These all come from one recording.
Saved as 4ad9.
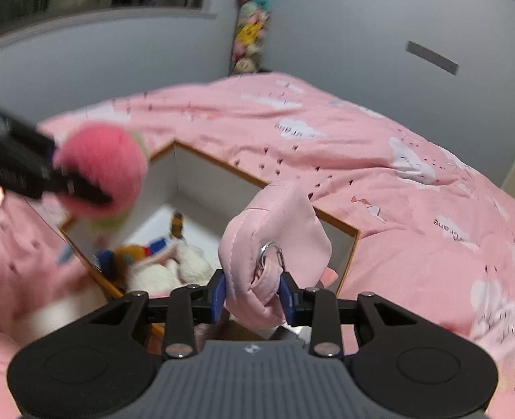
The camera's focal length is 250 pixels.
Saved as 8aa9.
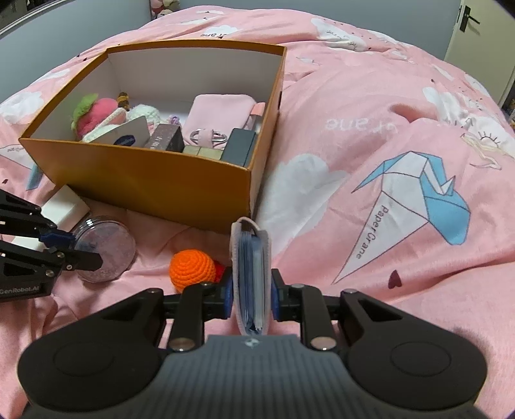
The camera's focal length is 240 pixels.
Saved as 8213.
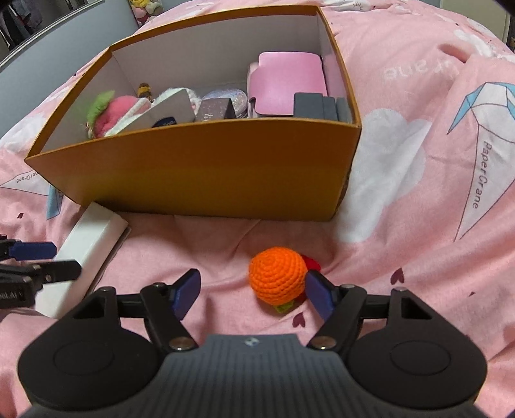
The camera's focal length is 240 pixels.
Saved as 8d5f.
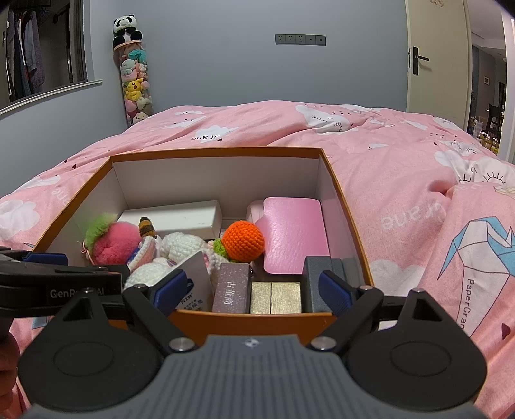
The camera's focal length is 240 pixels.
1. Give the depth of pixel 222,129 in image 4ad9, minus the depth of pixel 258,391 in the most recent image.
557 mm
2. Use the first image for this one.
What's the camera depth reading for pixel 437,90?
about 1390 mm
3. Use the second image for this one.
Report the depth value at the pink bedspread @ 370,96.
about 254 mm
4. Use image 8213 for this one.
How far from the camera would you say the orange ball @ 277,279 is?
about 152 mm
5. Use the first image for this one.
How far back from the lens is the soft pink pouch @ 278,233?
about 158 mm
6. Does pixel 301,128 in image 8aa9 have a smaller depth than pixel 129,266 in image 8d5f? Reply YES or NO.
NO
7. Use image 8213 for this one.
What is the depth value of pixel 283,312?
about 169 mm
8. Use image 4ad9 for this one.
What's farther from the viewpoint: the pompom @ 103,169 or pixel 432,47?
pixel 432,47
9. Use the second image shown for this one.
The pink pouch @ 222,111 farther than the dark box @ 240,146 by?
about 76 mm
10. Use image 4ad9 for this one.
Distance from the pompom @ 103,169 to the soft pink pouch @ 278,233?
about 130 mm
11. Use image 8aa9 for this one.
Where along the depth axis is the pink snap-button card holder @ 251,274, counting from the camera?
about 126 mm
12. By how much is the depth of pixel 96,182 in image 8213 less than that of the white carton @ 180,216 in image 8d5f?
127 mm
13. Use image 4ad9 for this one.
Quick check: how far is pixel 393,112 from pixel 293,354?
about 2107 mm
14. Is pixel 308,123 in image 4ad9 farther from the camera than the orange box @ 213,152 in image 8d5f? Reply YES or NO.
YES
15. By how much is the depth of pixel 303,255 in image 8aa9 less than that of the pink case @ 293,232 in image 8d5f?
44 mm
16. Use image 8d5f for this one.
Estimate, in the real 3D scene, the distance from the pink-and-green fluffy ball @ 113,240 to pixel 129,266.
about 74 mm
